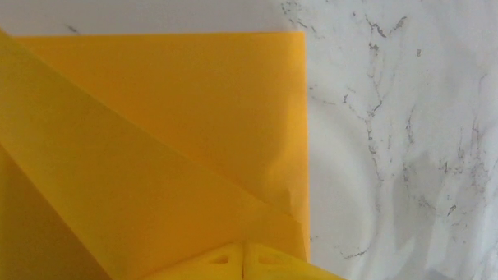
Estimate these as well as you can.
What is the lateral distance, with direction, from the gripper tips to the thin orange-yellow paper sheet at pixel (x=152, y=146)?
0.019 meters to the left

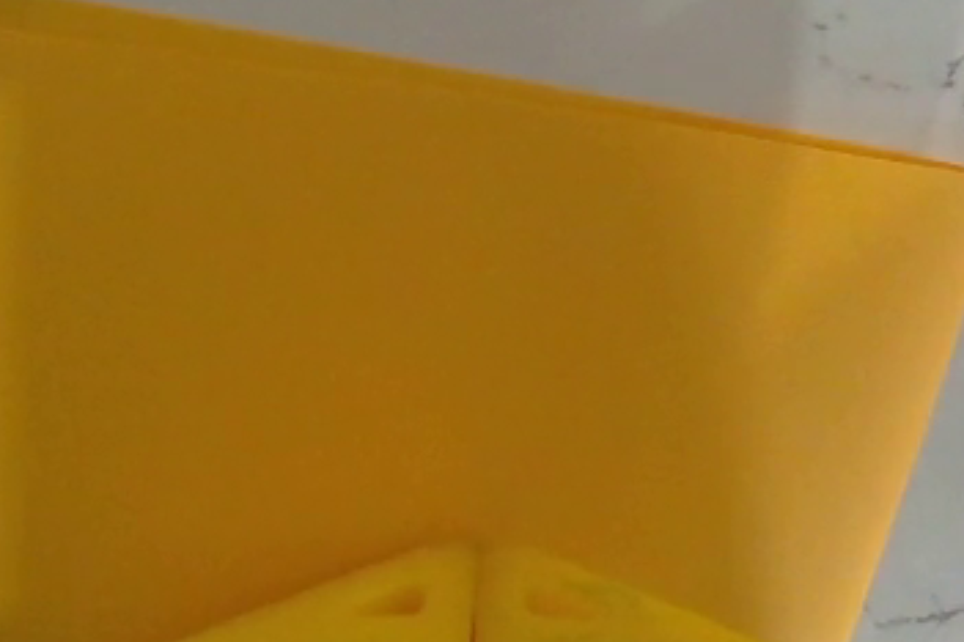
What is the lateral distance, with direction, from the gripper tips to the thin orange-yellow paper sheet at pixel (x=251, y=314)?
0.015 meters to the left

